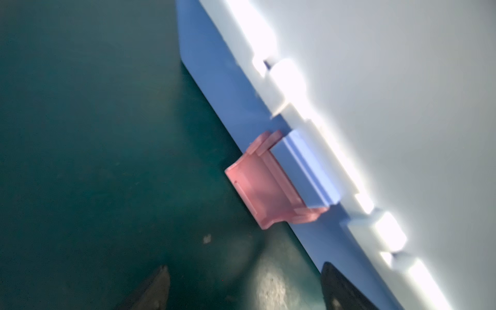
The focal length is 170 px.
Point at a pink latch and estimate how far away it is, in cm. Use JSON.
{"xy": [259, 179], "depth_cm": 10.4}
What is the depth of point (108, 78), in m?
0.118
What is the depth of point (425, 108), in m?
0.042
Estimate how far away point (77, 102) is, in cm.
10.9
